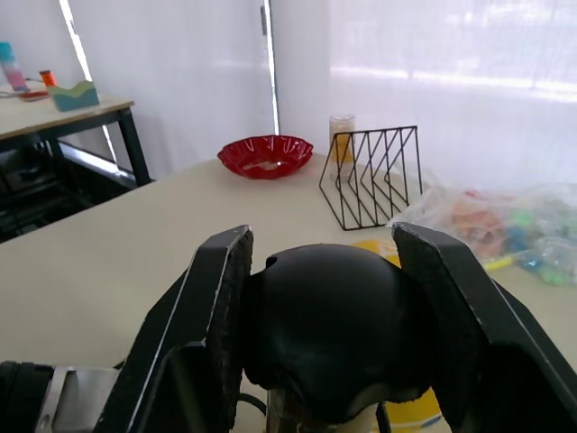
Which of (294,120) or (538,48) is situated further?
(294,120)

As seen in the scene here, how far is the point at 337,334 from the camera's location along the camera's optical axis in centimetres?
6.5

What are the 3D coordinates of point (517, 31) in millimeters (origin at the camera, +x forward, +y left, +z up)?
(621, -413, 328)

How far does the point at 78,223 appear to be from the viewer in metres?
0.751

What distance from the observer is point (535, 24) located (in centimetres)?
60.2

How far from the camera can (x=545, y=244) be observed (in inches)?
19.94

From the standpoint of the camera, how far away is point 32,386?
26.9 centimetres

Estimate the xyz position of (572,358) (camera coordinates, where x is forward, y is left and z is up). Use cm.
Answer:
(38.2, -31.4, -15.8)

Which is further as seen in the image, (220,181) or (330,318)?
(220,181)

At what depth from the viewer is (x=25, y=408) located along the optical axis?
10.26 inches

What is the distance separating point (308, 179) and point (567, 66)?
1.717 ft

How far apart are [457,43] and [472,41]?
0.029 m

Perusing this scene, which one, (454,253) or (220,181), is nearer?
(454,253)

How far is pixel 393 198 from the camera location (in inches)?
28.36

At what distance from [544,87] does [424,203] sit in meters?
0.300

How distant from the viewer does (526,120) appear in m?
0.662

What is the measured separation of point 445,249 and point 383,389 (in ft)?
0.101
